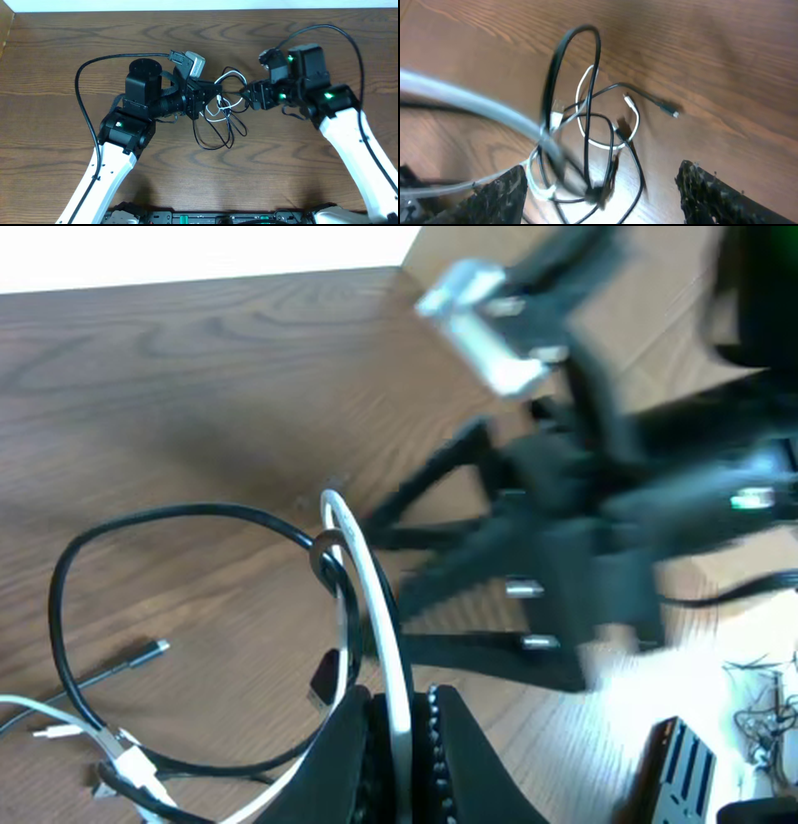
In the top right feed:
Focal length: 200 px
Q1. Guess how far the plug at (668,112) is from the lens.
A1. 29.1 centimeters

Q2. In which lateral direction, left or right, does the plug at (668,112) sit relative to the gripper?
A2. right

